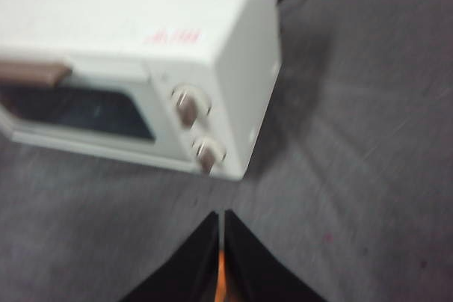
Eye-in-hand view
What is the depth gap between the gripper fingertips and the beige handle at (13, 72), along the approach direction only (mm)? 210 mm
Work out how much the end effector should move sideways and vertically to point at the beige handle at (13, 72). Answer in mm. left: 190 mm; up: 18 mm
